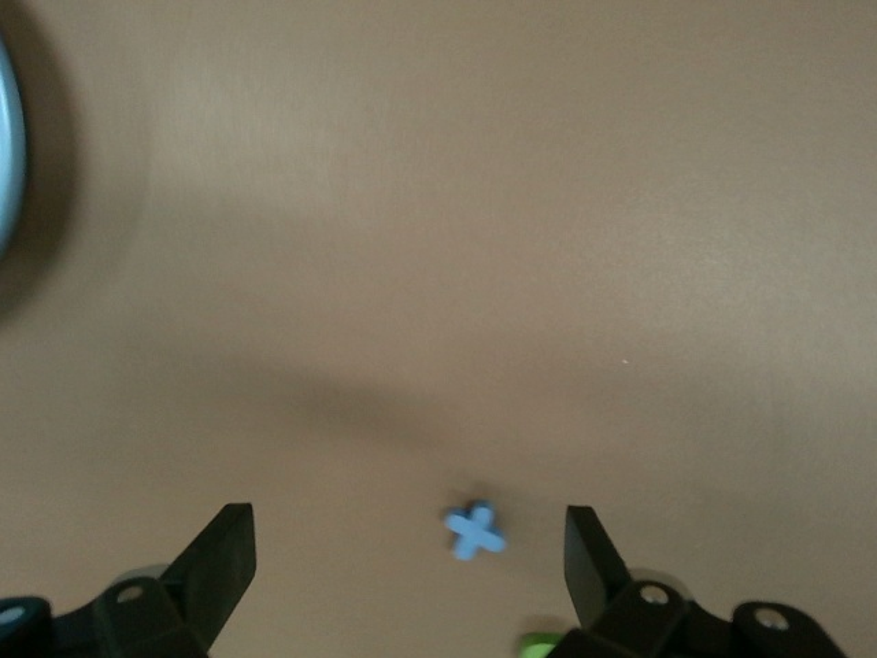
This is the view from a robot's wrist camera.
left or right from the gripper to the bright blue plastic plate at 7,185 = left
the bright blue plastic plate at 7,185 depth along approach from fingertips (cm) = 6.8
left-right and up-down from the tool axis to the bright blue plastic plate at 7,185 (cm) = left 17.3, up 12.0
